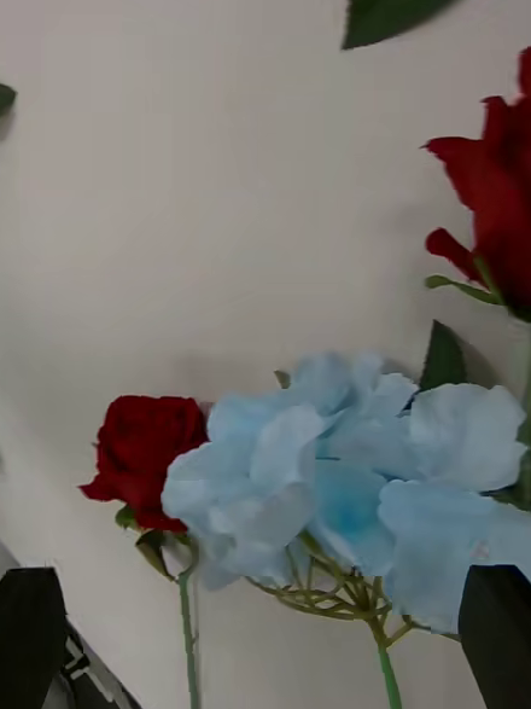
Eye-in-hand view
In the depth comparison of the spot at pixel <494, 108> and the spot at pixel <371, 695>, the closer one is the spot at pixel <494, 108>.
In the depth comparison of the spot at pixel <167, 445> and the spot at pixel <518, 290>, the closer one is the spot at pixel <518, 290>.
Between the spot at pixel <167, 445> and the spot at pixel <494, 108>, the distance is 21.8 cm.
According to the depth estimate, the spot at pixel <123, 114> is 30.0 cm from the camera.
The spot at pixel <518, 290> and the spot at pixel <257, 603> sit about 25.3 cm from each other.
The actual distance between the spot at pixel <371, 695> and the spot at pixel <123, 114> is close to 37.2 cm.
